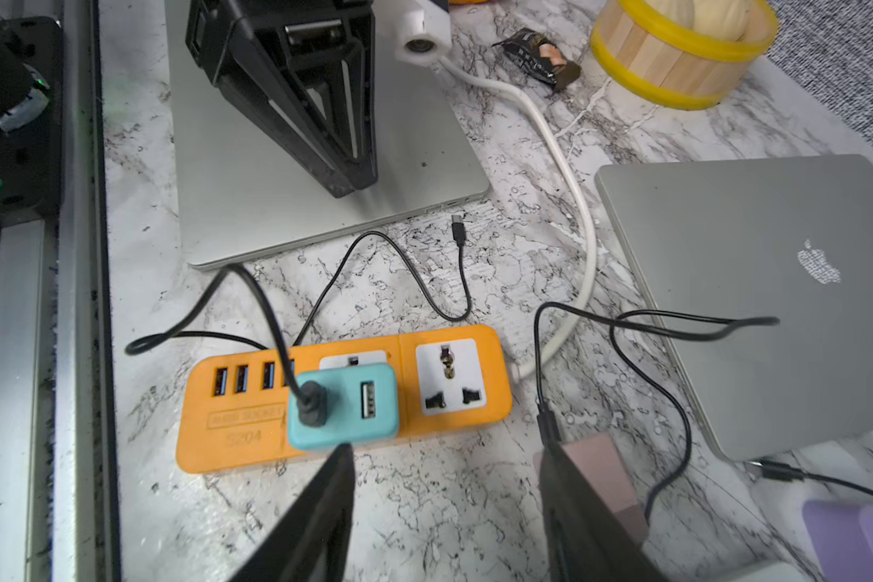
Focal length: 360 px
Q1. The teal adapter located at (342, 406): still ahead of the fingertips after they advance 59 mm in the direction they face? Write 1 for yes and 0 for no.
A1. 0

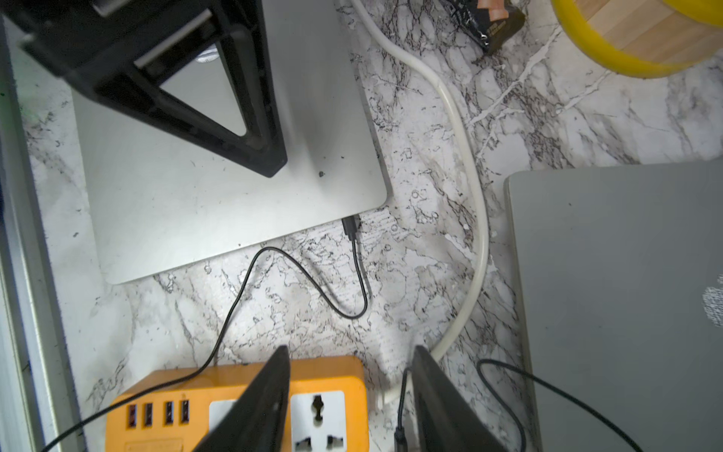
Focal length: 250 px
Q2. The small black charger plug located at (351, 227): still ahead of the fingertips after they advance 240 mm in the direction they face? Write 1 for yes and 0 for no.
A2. 0

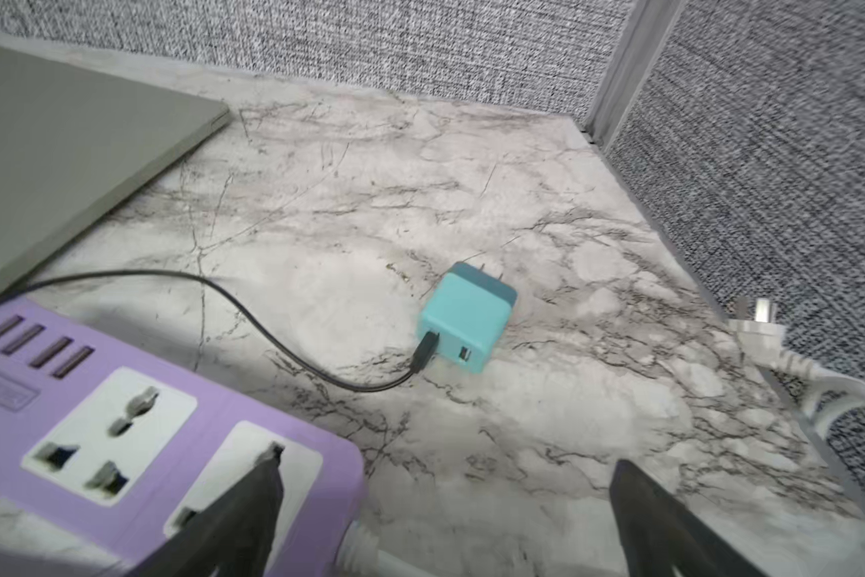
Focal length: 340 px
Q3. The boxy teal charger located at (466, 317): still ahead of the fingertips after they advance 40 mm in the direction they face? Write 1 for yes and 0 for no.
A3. 1

